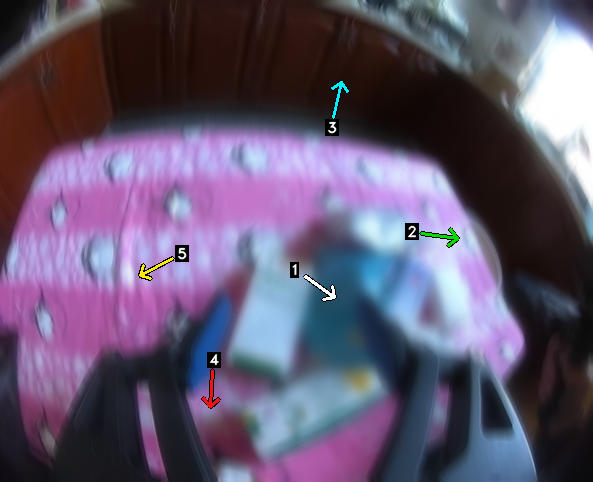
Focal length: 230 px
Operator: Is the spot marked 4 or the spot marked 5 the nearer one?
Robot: the spot marked 4
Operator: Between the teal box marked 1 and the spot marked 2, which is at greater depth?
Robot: the spot marked 2
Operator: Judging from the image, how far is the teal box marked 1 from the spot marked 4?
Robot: roughly 14.9 cm
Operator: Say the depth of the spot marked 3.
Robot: roughly 102.7 cm
